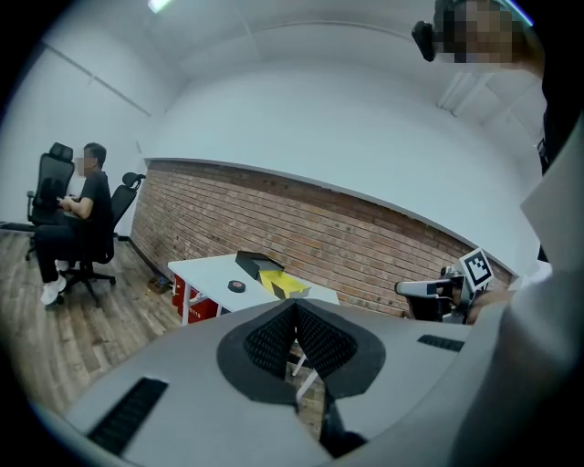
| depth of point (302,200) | 39.2 inches |
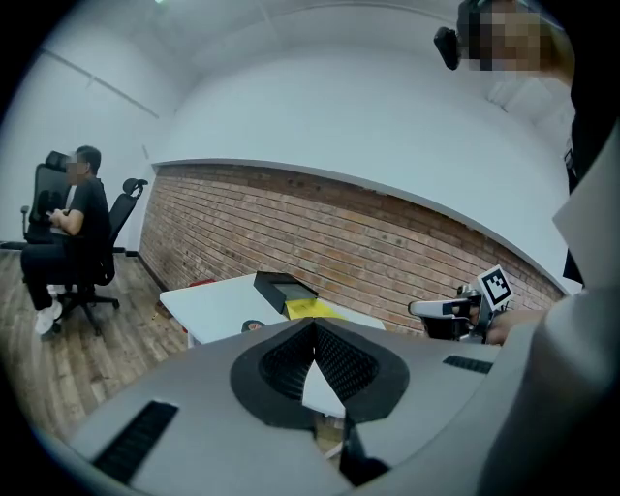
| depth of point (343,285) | 30.8 inches |
